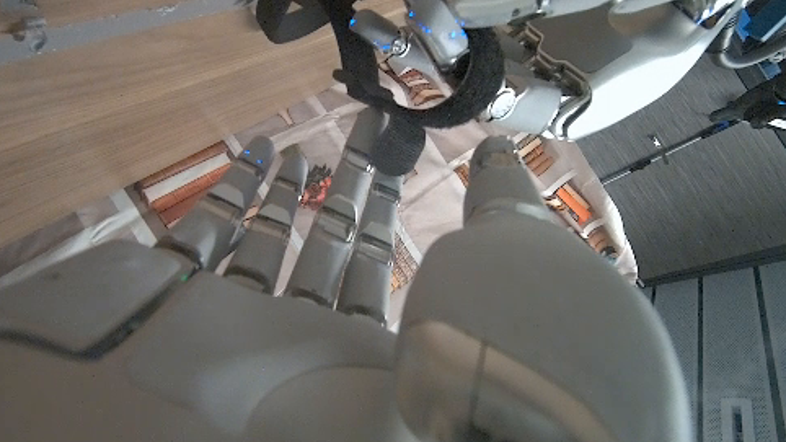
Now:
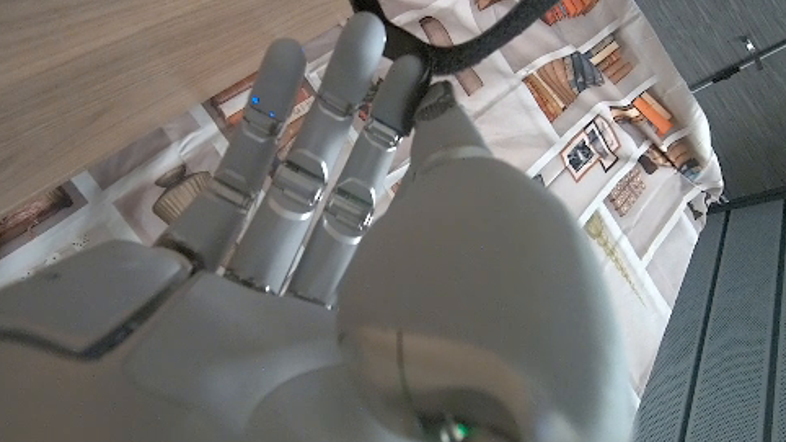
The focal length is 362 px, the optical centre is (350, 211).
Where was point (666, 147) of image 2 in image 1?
[586, 234]
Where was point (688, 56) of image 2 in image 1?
[608, 148]
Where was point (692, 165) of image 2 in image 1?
[610, 252]
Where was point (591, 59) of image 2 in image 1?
[518, 152]
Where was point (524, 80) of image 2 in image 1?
[456, 170]
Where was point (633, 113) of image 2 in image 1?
[556, 202]
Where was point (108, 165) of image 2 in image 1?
[7, 252]
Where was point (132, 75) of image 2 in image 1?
[33, 173]
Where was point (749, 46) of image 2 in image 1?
[655, 143]
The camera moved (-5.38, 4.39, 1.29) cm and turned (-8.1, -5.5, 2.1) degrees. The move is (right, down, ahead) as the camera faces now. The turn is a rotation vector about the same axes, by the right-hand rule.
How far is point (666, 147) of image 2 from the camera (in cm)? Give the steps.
In image 1: (586, 234)
Lens distortion: small
Without the rotation = (586, 234) rotated by (8.1, 5.5, -2.1) degrees = (640, 173)
Parallax in x = 640 - 666 = -26 px
Pixels from centre = 640 - 350 = 290 px
Depth = (focal length * move right - pixels from centre * move ahead) / parallax = (362 * (-5.38) - 290 * 1.29) / (-26) = (-1947.56 - 374.1) / (-26) = -2321.66 / (-26) = 89.3 cm
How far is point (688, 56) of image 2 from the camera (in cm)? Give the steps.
In image 1: (608, 148)
Lens distortion: small, but non-square pixels can throw off triangulation
Depth by eye ≈ 155.2 cm
